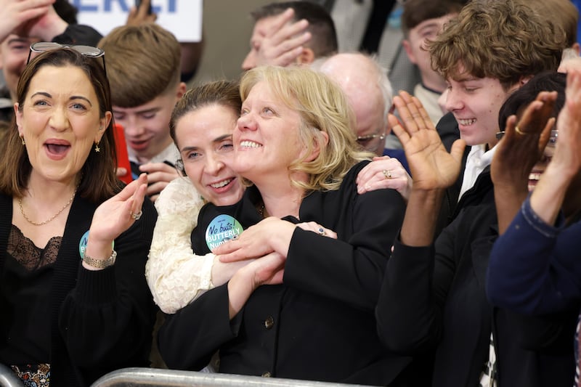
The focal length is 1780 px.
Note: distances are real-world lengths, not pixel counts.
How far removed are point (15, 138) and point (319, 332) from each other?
1.86 meters

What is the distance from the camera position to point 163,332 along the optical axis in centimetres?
593

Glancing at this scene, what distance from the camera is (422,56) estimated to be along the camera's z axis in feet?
31.3

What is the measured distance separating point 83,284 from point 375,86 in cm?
230

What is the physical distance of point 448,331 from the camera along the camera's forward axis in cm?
514

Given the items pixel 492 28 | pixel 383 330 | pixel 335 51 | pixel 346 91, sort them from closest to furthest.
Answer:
pixel 383 330, pixel 492 28, pixel 346 91, pixel 335 51

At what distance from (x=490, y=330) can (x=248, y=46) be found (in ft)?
25.9

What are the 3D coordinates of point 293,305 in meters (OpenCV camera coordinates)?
(0.01, 0.35, 5.61)

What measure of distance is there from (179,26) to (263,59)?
1.53 m

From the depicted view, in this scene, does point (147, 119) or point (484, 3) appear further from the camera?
point (147, 119)

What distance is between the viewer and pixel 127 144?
8609 mm

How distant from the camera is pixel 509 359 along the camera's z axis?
4.80 meters

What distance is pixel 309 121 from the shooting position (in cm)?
613

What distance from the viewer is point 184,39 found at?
10.4m

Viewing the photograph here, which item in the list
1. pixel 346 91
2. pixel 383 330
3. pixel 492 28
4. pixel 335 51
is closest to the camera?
pixel 383 330

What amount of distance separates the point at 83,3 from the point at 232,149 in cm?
431

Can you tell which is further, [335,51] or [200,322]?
[335,51]

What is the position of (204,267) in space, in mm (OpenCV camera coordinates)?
(-285, 245, 5895)

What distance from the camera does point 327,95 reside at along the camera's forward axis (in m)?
6.23

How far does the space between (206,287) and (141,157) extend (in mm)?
2872

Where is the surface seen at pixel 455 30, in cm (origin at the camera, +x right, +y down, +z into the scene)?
(56, -55, 607)

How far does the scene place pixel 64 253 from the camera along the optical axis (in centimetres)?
632
